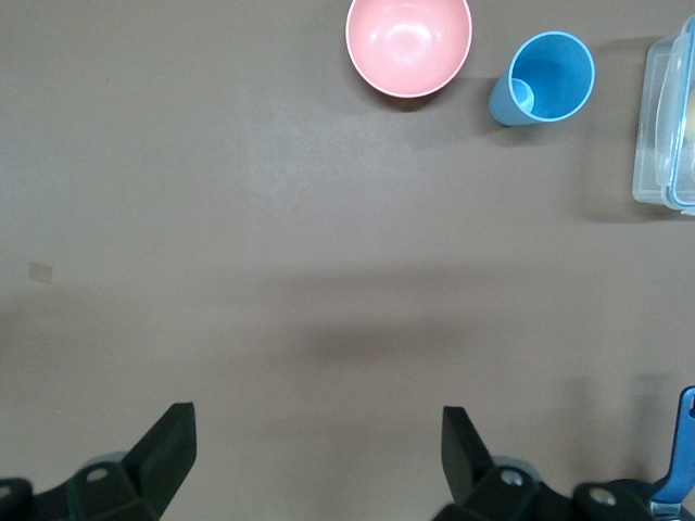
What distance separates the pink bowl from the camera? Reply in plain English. The depth is 489 mm.
